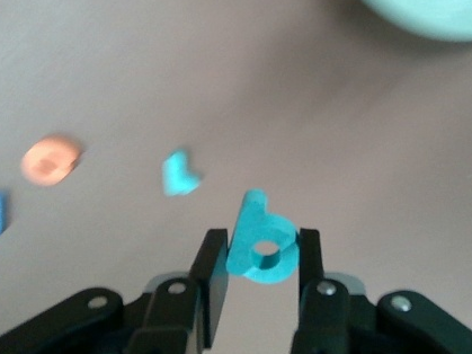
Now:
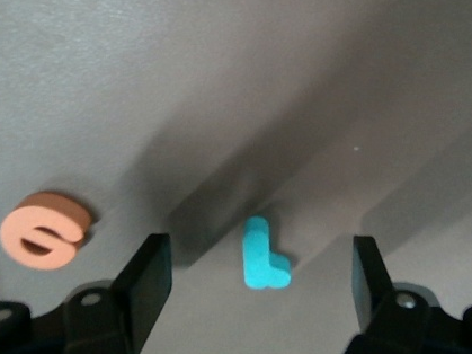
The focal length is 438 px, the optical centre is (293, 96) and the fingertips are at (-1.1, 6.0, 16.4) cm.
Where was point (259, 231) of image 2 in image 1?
[181, 157]
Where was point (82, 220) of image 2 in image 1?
[74, 153]
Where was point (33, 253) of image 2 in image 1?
[40, 174]
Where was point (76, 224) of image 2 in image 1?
[70, 156]
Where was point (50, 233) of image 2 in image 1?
[52, 162]
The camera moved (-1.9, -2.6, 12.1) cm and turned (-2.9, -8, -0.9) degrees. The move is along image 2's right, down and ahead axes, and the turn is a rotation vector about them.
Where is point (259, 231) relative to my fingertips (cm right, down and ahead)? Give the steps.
In image 1: (181, 157)
Lens distortion: small
Corrected for the turn = (181, 157) rotated by (2.9, 8, 0.9) degrees = (244, 132)
Shift in y = 132 - 231 = -99 px
Pixels from centre = 132 - 96 = 36 px
Depth = (focal length * move down - pixels from centre * move ahead) / shift = (438 * (-2.6) - 36 * 12.1) / (-99) = (-1138.8 - 435.6) / (-99) = -1574.4 / (-99) = 15.9 cm
Right of the camera = (x - centre x) * depth / focal length = (259 - 293) * 15.9 / 438 = -1.2 cm
Down from the camera = (y - centre y) * depth / focal length = (231 - 96) * 15.9 / 438 = 4.9 cm
From the fingertips = (right, down, depth) - fingertips = (-1.2, 4.9, 15.9) - (-1.1, 6.0, 16.4) = (-0.1, -1.1, -0.5) cm
Would closing now pinch that exact spot? maybe
